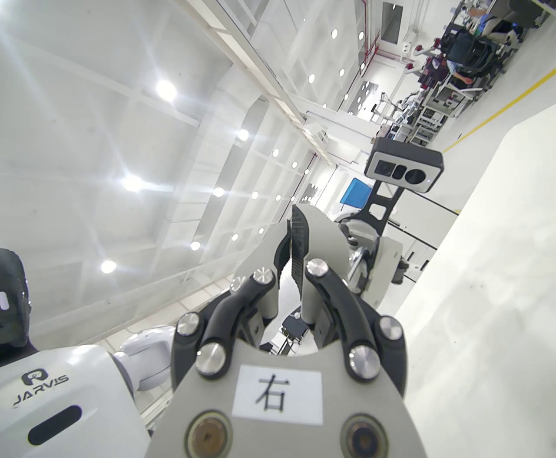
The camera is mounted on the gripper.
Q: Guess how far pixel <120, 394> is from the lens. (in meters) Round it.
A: Its depth is about 0.32 m.
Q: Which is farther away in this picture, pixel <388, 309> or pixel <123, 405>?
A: Pixel <388, 309> is further away.
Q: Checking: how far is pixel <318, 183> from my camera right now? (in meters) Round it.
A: The depth is 6.74 m.
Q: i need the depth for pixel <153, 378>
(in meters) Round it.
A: It's about 0.43 m away.
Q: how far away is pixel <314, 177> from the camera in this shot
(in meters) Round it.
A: It's about 6.79 m away.
